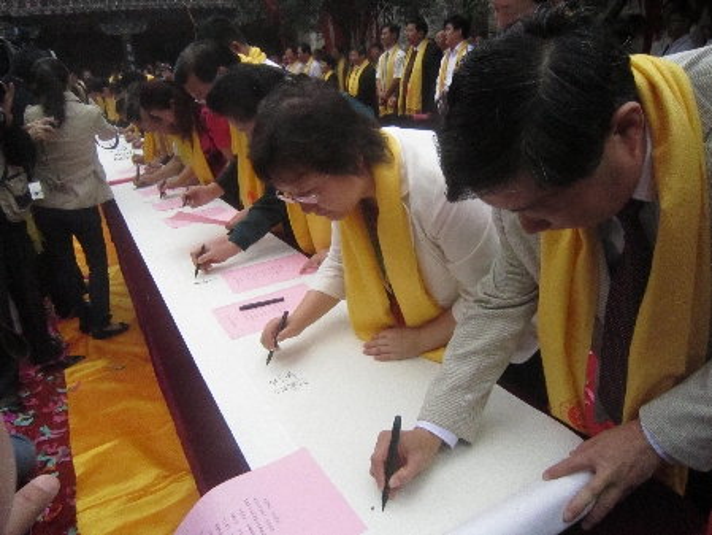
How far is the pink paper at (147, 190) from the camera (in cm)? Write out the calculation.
Opposite edges: (134, 191), (157, 187)
Real span ≈ 12.0 cm
Span in pixels = √((157 - 134)² + (191 - 187)²) = 23 px
Focal length ≈ 540 px
Depth = focal length × real span / span in pixels = 540 × 12.0 / 23 = 281.7 cm
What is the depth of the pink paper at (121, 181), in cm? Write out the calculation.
Opposite edges: (108, 183), (134, 178)
Real span ≈ 15.0 cm
Span in pixels = √((134 - 108)² + (183 - 178)²) = 26 px
Depth = focal length × real span / span in pixels = 540 × 15.0 / 26 = 311.5 cm
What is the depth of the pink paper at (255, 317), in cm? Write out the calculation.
Opposite edges: (214, 315), (307, 288)
Real span ≈ 22.2 cm
Span in pixels = √((307 - 214)² + (315 - 288)²) = 97 px
Depth = focal length × real span / span in pixels = 540 × 22.2 / 97 = 123.6 cm
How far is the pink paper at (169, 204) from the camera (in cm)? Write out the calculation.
Opposite edges: (153, 207), (182, 202)
Real span ≈ 12.8 cm
Span in pixels = √((182 - 153)² + (207 - 202)²) = 29 px
Depth = focal length × real span / span in pixels = 540 × 12.8 / 29 = 238.3 cm
